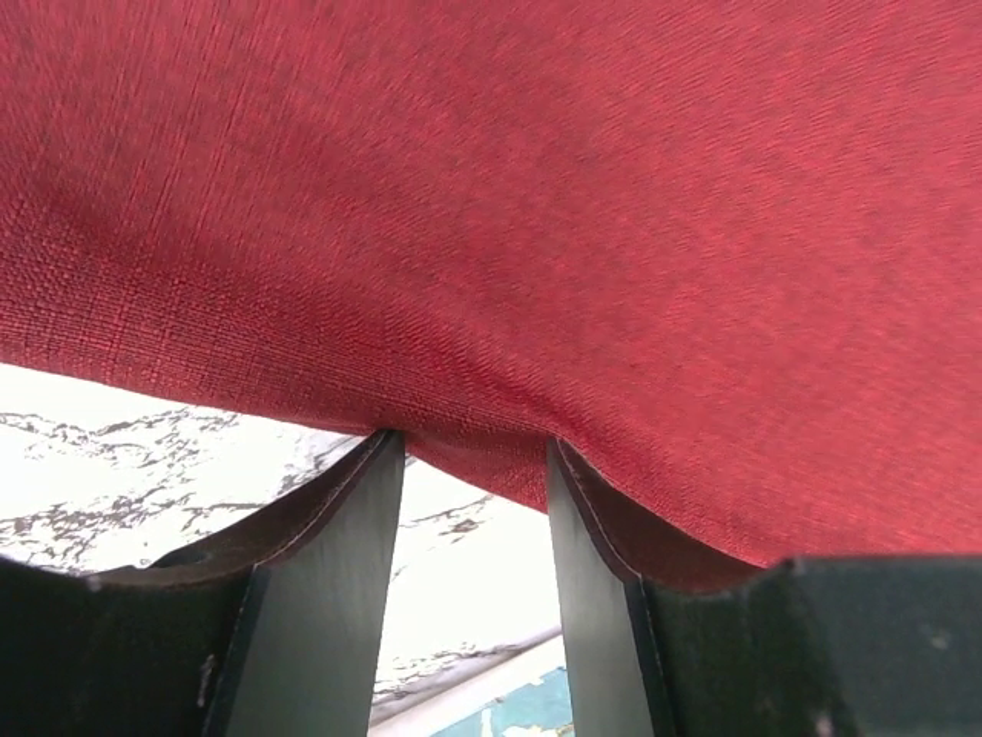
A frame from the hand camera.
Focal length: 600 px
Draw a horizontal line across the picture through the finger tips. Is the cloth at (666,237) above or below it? above
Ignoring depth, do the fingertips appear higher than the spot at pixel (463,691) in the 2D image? yes
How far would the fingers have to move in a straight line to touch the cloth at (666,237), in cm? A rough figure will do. 7 centimeters
